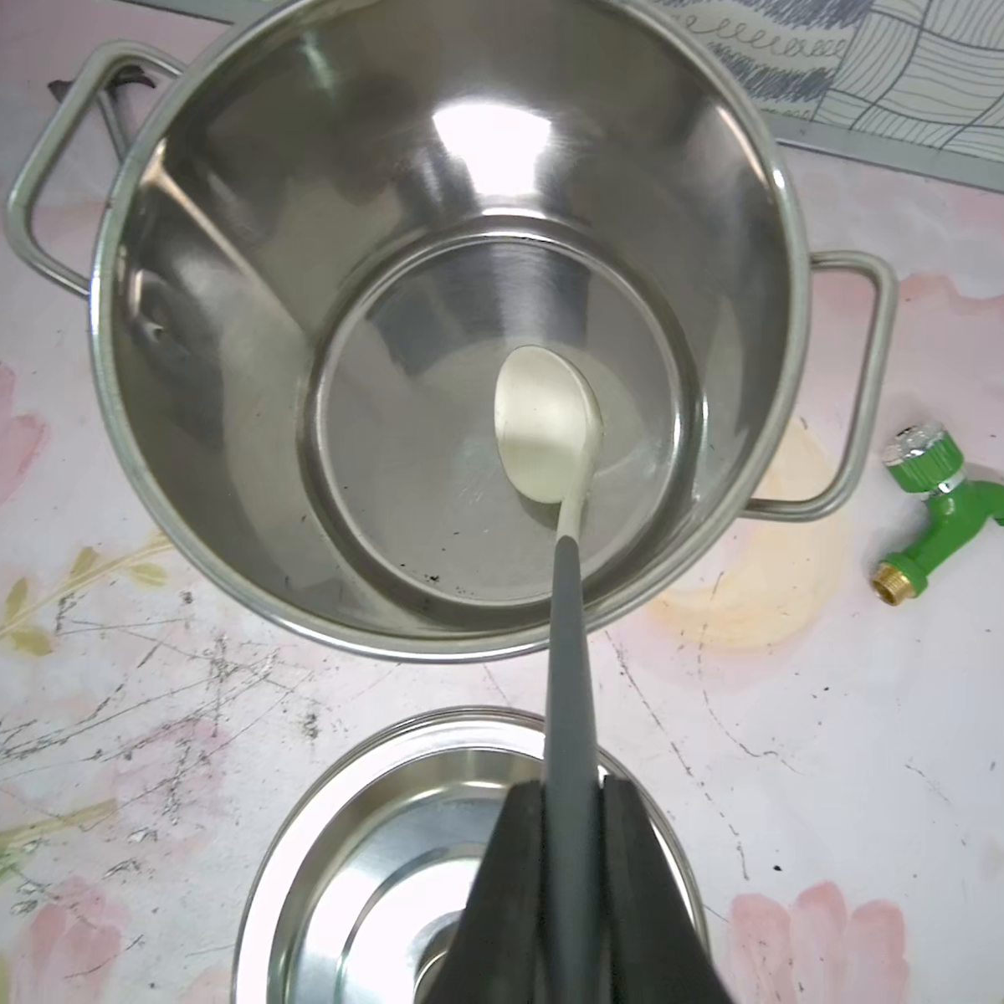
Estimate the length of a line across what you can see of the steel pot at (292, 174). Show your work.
Actual span ≈ 28.5 cm
Edge pixels: (89, 330), (891, 330)
Apparent span = 891 - 89 = 802 px
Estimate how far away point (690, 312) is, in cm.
33.6
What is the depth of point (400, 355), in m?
0.377
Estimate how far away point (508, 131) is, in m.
0.309
